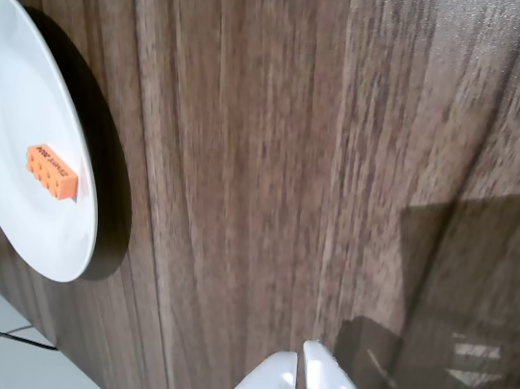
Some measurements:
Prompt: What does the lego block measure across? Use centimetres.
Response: Approx. 2.0 cm

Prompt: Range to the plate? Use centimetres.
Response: Approx. 27.3 cm

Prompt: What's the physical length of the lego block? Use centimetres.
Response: Approx. 4.2 cm

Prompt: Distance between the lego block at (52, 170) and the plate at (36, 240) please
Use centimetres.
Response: Approx. 9.4 cm

